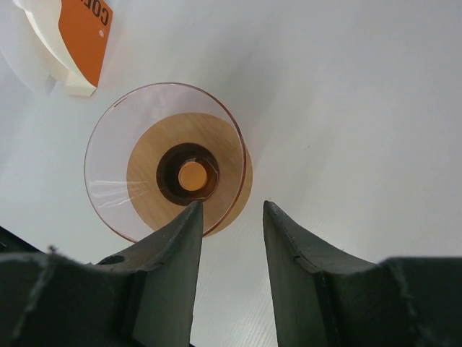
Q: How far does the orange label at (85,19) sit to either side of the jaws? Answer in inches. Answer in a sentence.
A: The off-center distance of the orange label at (85,19) from the gripper centerline is 8.2 in left.
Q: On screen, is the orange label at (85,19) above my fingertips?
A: Yes.
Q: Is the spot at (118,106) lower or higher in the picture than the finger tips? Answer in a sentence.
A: In the picture, the spot at (118,106) appears higher than the finger tips.
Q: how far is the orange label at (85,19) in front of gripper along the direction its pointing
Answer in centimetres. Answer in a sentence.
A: In the gripper's forward direction, the gap from the tips to the orange label at (85,19) measures 33.8 cm.
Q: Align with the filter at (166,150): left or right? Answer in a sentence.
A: With the gripper as reference, the filter at (166,150) sits to the left.
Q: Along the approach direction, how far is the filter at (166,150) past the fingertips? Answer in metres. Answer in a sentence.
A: The approach-axis offset between the TCP and the filter at (166,150) is 0.107 m.
